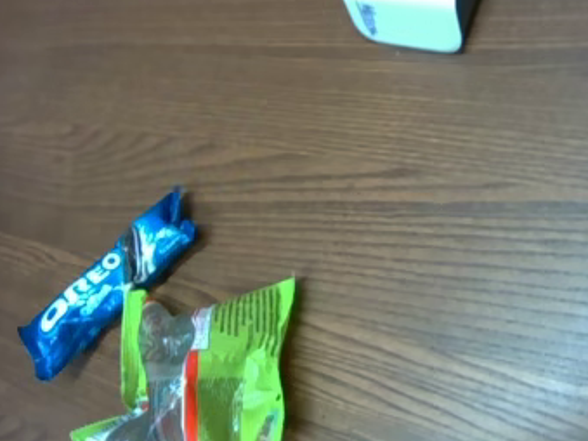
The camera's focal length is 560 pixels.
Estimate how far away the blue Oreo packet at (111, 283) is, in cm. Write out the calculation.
Real size ≈ 17.3 cm
Endpoints: (32, 357), (183, 217)
Size in pixels = √((183 − 32)² + (357 − 217)²) = 206 px
Depth = focal length × real size / size in pixels = 560 × 17.3 / 206 = 47.0 cm
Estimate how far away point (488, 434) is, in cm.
35.5
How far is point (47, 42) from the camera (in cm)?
60.5
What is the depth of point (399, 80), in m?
0.428
